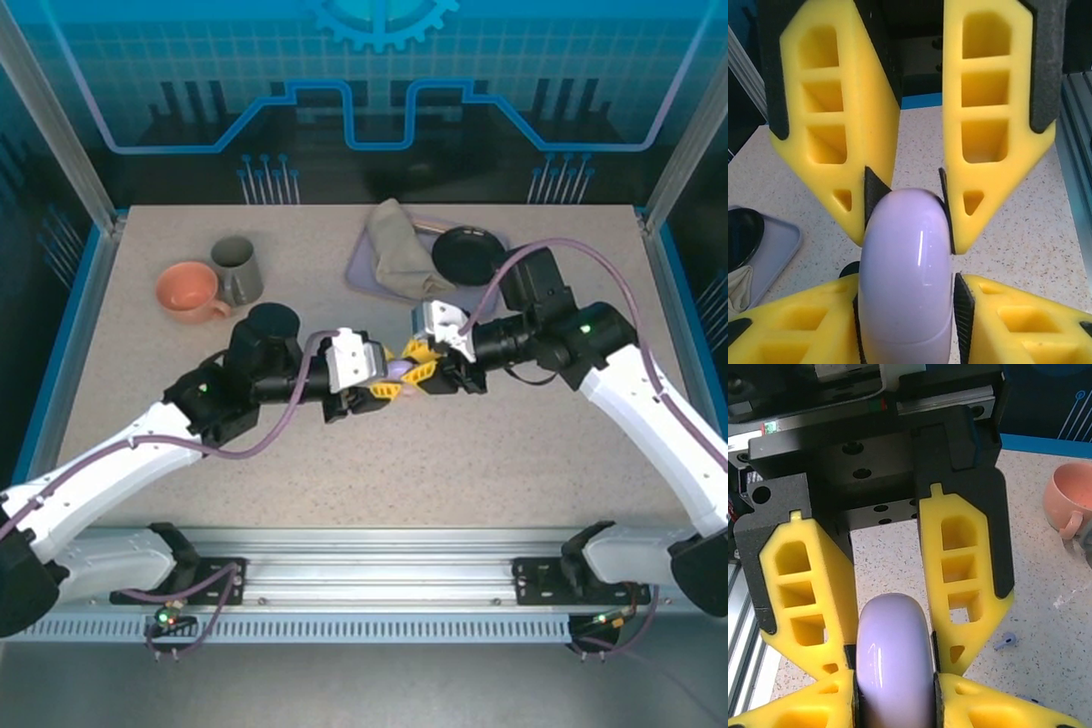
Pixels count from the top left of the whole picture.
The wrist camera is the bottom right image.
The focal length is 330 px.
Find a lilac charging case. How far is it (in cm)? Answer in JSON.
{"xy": [894, 645], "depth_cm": 8.3}
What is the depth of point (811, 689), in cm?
7.9
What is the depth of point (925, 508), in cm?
9.9
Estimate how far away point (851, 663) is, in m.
0.10
